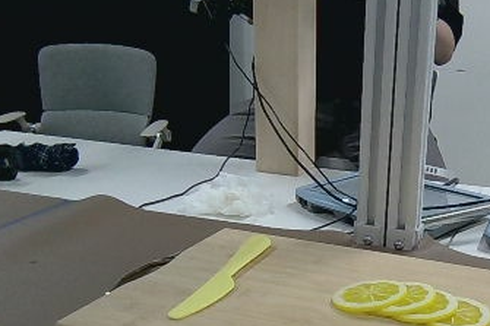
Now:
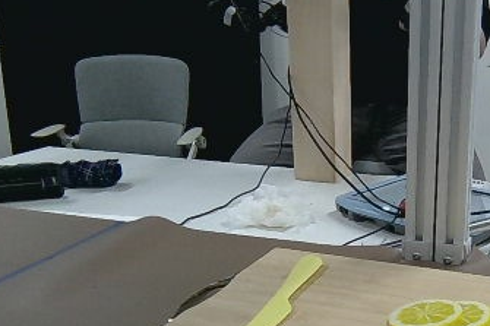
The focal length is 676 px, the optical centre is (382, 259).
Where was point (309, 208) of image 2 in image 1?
[268, 199]
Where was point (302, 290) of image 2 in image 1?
[247, 268]
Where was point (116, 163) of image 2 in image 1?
[72, 147]
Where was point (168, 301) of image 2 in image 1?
[109, 277]
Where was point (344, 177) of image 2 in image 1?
[305, 169]
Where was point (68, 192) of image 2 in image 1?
[20, 174]
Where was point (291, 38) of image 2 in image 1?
[257, 28]
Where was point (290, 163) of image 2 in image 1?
[252, 154]
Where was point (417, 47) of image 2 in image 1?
[372, 28]
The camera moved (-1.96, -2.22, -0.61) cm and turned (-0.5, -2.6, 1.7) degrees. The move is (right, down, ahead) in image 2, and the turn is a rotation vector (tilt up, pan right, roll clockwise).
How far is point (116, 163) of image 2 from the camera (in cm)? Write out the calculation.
In image 1: (72, 147)
Lens distortion: small
Corrected for the turn = (72, 147) rotated by (0.5, 2.6, -1.7) degrees = (105, 152)
Disparity in x = 105 - 116 = -11 px
Pixels from centre = 105 - 382 = -277 px
Depth = (focal length * move right - pixels from centre * move ahead) / disparity = (676 * (-1.96) - (-277) * (-0.61)) / (-11) = (-1324.96 - 168.97) / (-11) = -1493.93 / (-11) = 135.8 cm
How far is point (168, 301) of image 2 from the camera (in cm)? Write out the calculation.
In image 1: (109, 277)
Lens distortion: small
Corrected for the turn = (109, 277) rotated by (0.5, 2.6, -1.7) degrees = (145, 278)
Disparity in x = 145 - 168 = -23 px
Pixels from centre = 145 - 382 = -237 px
Depth = (focal length * move right - pixels from centre * move ahead) / disparity = (676 * (-1.96) - (-237) * (-0.61)) / (-23) = (-1324.96 - 144.57) / (-23) = -1469.53 / (-23) = 63.9 cm
